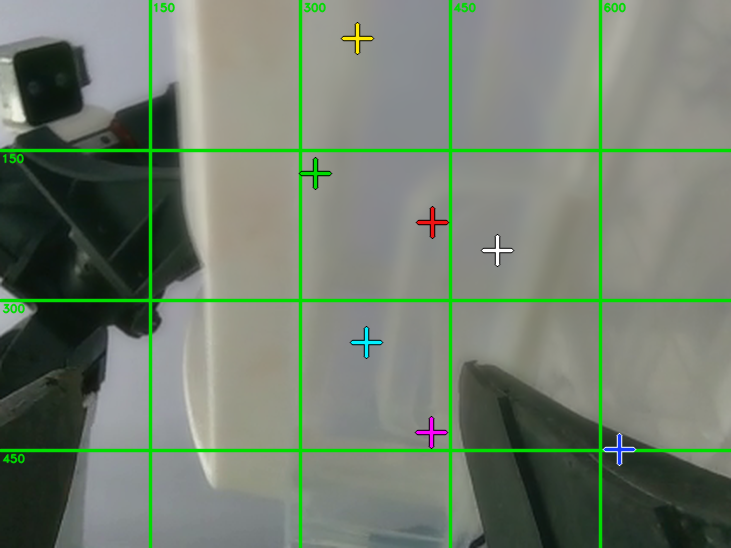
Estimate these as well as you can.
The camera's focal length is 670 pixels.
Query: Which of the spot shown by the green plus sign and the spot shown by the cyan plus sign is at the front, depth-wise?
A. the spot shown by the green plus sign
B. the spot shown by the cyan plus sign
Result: A. the spot shown by the green plus sign
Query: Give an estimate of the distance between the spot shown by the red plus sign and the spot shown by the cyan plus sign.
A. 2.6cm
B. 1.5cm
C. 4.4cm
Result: C. 4.4cm
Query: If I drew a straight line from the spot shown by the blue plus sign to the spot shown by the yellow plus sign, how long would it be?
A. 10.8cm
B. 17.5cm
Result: A. 10.8cm
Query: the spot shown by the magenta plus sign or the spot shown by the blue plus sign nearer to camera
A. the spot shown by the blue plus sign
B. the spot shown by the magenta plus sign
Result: A. the spot shown by the blue plus sign
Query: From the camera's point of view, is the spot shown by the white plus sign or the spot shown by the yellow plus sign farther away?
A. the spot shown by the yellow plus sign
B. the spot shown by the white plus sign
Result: B. the spot shown by the white plus sign
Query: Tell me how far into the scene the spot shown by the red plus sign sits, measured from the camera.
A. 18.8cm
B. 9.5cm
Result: A. 18.8cm
